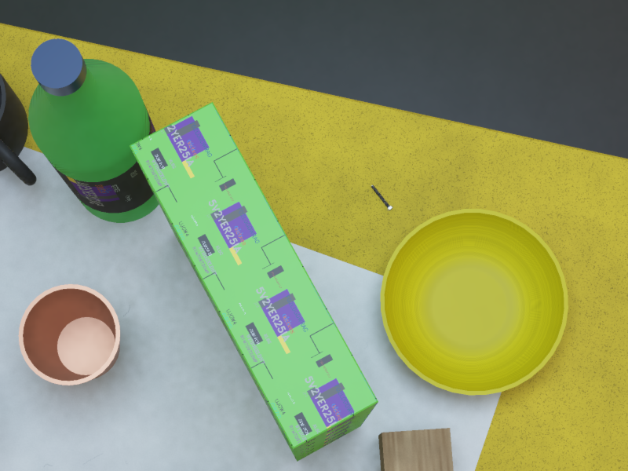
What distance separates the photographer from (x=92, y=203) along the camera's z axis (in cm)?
108.0

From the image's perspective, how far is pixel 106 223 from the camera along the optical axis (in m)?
1.144

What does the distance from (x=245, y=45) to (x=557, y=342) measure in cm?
114.0

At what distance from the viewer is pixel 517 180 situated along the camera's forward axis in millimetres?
1152

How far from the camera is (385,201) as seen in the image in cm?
114.6

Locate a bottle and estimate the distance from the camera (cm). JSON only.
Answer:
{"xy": [91, 130], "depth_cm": 92.9}

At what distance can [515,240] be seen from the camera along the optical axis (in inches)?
44.13

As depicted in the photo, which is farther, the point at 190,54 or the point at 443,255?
the point at 190,54

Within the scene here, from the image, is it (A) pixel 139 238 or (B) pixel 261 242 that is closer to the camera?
(B) pixel 261 242

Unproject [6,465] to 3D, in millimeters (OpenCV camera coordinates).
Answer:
(-232, 174, 1111)

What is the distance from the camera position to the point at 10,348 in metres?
1.127

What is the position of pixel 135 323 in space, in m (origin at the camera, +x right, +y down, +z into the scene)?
(-0.137, 0.067, 1.131)

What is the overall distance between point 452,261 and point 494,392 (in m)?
0.111

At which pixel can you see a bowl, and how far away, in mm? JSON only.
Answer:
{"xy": [474, 301], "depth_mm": 1130}

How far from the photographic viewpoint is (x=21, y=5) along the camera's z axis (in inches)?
84.52

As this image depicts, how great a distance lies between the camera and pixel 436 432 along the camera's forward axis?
106.4 centimetres

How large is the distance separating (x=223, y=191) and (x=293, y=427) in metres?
0.142

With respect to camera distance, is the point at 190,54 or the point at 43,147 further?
the point at 190,54

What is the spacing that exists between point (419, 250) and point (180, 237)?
0.317m
